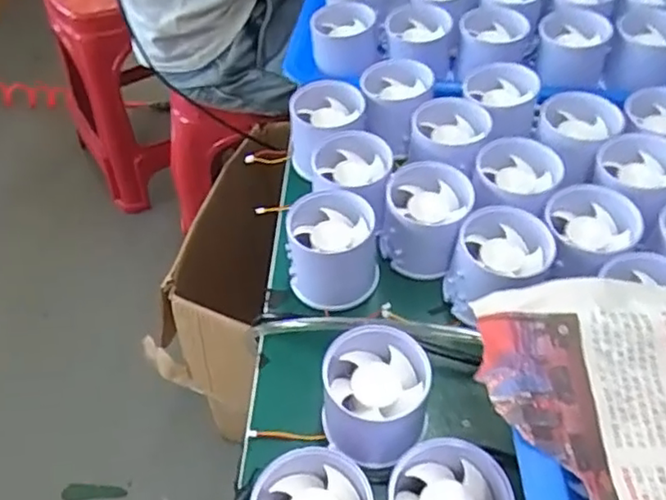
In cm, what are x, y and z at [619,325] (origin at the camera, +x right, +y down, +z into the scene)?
(11.7, 3.0, 25.8)

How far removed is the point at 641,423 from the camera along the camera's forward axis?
241mm

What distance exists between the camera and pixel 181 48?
88.8 cm

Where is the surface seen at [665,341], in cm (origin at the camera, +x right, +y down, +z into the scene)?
(13.3, 3.7, 25.4)

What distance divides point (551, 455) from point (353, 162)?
24.0cm

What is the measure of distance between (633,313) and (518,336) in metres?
0.049

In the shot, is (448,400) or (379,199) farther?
(379,199)

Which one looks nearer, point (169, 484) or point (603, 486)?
point (603, 486)

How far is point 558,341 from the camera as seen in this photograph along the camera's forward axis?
258 mm

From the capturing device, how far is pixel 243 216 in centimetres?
93.5

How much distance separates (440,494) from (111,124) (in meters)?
1.288

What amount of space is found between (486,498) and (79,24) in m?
1.243

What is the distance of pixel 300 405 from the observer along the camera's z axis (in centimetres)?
34.8

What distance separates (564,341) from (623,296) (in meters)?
0.035

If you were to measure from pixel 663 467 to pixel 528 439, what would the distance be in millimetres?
51

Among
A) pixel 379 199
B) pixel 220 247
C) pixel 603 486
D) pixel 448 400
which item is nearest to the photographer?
pixel 603 486

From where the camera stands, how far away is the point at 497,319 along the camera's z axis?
26.1cm

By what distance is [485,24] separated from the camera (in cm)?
50.6

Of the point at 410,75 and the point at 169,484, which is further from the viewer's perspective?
the point at 169,484

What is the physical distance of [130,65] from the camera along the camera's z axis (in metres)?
1.538

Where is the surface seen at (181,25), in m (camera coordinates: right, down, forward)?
(-0.204, -0.303, 0.854)

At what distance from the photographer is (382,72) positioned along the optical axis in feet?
1.547

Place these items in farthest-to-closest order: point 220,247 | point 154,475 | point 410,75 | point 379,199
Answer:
1. point 154,475
2. point 220,247
3. point 410,75
4. point 379,199
